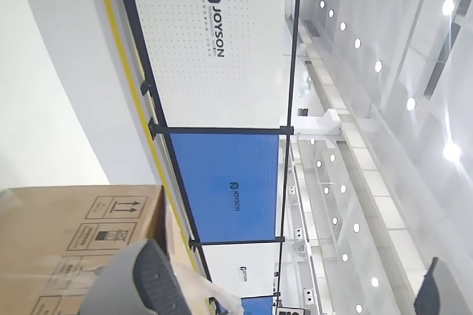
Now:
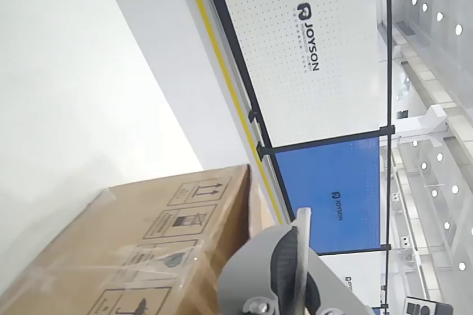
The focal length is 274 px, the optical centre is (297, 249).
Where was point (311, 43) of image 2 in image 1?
[217, 28]
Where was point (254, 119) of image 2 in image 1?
[147, 92]
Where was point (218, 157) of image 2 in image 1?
[104, 131]
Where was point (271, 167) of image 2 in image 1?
[165, 147]
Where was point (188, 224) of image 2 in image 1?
[111, 239]
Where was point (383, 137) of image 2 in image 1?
[283, 135]
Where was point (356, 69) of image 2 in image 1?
[261, 66]
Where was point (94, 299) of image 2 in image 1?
[32, 305]
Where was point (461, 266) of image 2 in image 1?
[344, 257]
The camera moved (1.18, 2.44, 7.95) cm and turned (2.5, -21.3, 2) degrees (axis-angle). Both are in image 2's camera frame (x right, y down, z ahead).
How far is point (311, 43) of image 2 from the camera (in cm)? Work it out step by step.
Same point in image 1: (217, 28)
Lens distortion: too large to triangulate
Estimated depth ≈ 178.8 cm
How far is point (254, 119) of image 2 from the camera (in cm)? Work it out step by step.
Same point in image 1: (147, 92)
Lens distortion: too large to triangulate
Estimated depth ≈ 225.5 cm
